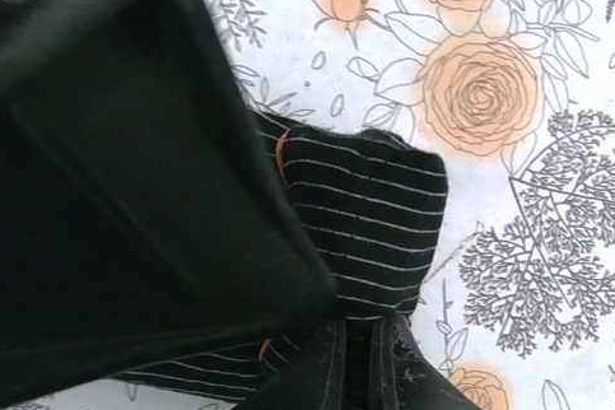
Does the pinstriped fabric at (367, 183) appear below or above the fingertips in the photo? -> above
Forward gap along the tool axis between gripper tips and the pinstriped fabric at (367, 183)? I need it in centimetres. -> 2.2cm
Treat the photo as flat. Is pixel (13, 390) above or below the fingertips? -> below
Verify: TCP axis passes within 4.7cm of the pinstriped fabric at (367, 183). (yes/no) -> yes
